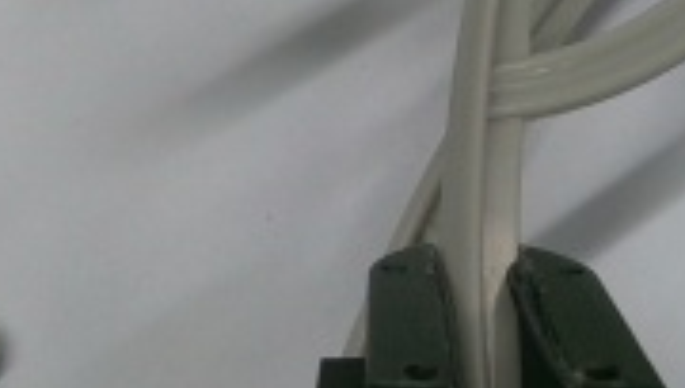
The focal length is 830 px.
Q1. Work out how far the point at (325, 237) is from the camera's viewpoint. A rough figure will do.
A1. 15 centimeters

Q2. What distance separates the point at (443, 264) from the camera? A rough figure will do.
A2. 12 centimeters

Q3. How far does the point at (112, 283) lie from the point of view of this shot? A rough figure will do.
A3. 15 centimeters

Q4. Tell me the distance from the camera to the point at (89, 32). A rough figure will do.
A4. 18 centimeters

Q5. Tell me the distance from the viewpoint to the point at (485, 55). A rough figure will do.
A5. 12 centimeters

